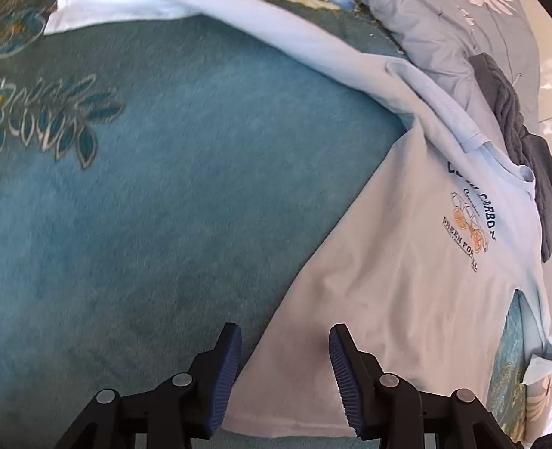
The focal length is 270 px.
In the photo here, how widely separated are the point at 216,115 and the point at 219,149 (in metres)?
0.03

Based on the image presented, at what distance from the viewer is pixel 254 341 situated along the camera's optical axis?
5.21 inches

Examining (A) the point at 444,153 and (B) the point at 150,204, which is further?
(A) the point at 444,153

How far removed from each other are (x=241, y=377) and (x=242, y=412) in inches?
0.85

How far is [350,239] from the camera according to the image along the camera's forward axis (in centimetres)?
17.0

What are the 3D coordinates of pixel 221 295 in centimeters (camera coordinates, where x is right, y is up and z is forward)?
(-2.8, -3.7, 13.2)

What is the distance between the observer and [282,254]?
0.15 metres

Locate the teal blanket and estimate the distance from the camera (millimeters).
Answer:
[127, 215], 121 millimeters

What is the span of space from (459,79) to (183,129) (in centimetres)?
35.2

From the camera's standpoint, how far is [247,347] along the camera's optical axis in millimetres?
130

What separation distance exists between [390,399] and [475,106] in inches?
14.95

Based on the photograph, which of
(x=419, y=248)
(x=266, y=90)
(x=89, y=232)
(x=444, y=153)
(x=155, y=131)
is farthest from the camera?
(x=444, y=153)

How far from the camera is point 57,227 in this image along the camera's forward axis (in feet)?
0.34

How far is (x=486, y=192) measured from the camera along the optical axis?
0.826ft

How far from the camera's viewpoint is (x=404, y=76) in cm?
24.0

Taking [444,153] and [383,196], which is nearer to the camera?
[383,196]

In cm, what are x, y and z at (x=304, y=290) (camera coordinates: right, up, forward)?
(1.6, -3.8, 14.8)

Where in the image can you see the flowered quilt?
(463,13)

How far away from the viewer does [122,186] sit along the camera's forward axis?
123 mm
